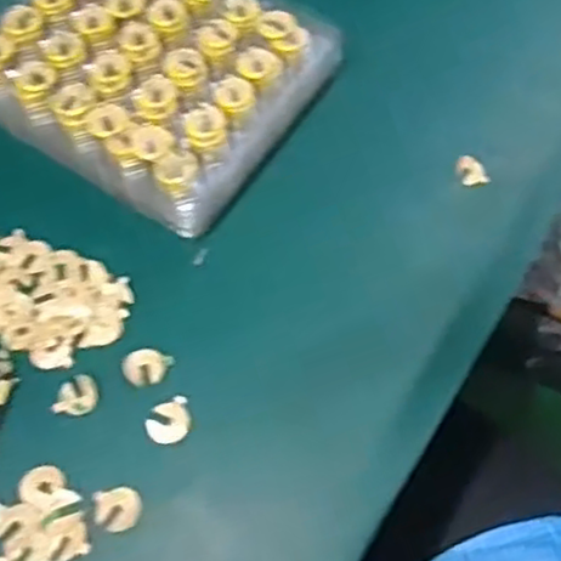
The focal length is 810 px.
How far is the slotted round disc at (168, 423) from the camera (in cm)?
37.0
